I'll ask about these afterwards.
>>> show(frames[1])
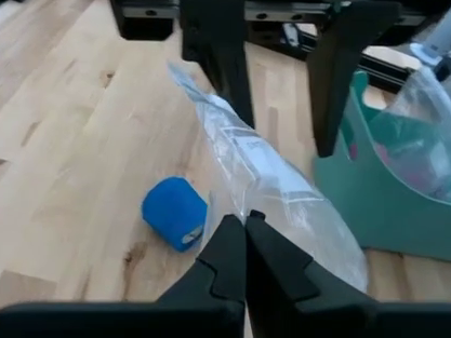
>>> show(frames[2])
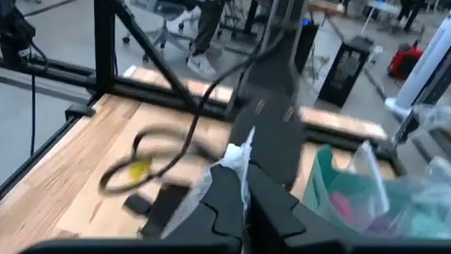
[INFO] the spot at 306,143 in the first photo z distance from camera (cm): 49.9
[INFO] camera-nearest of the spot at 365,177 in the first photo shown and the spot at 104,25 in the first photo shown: spot at 365,177 in the first photo shown
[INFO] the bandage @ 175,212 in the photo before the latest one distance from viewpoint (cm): 31.9
